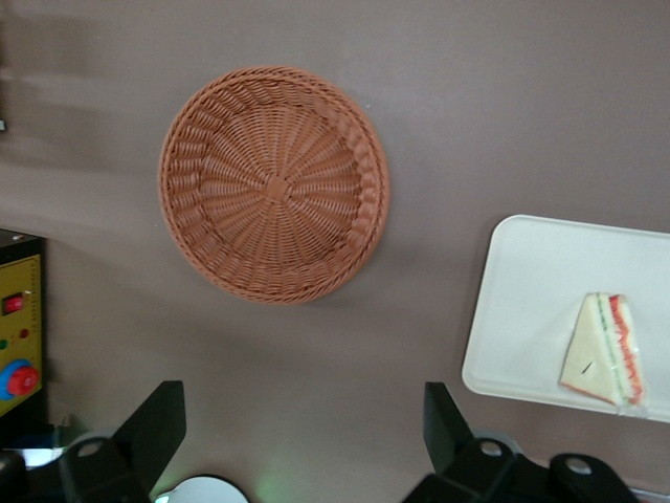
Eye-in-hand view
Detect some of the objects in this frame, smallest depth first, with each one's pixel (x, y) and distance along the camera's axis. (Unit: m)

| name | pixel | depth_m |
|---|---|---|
| brown wicker basket | [273, 183] | 0.536 |
| white tray | [539, 272] | 0.548 |
| yellow control box | [20, 280] | 0.567 |

